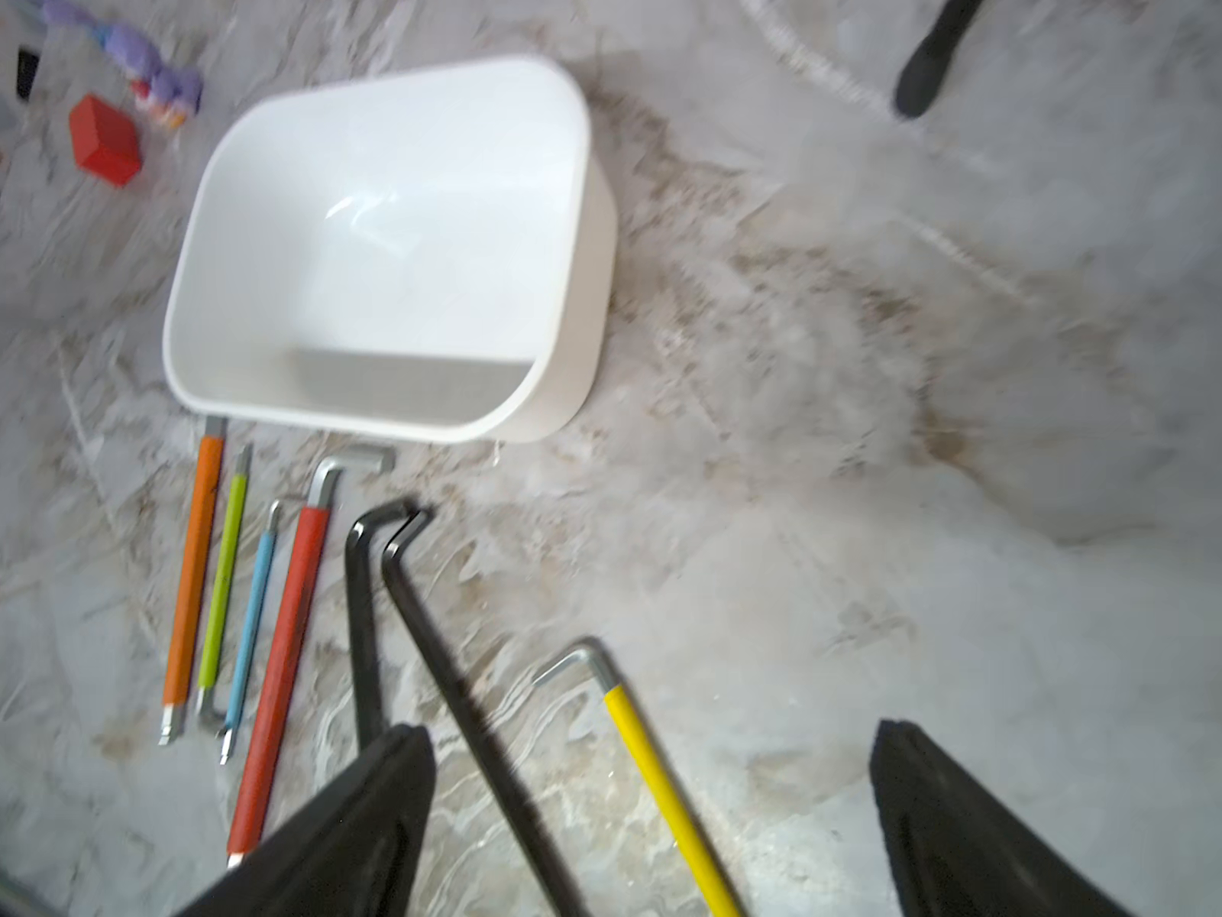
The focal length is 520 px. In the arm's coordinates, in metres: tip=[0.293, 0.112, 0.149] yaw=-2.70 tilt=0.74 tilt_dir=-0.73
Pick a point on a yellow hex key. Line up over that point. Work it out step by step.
Yellow hex key: pixel (586, 651)
Going straight down, the gripper lands at: (763, 649)
Gap right in the image ~ -0.083 m
Gap up in the image ~ -0.005 m
Image right, in the arm's axes = (cos(yaw), sin(yaw)) = (cos(-2.70), sin(-2.70)) = (-0.904, -0.427)
Image up, in the arm's axes = (-sin(yaw), cos(yaw)) = (0.427, -0.904)
Move = gap right * image right + gap up * image up = -0.083 * (-0.904, -0.427) + (-0.005) * (0.427, -0.904) = (0.073, 0.040) m
New position = tip + move = (0.293, 0.112) + (0.073, 0.040) = (0.366, 0.152) m
Distance to move = sqrt(0.073**2 + 0.040**2) = 0.083 m
Lined up before moving (within 0.02 m)? 0.083 >= 0.02, so no
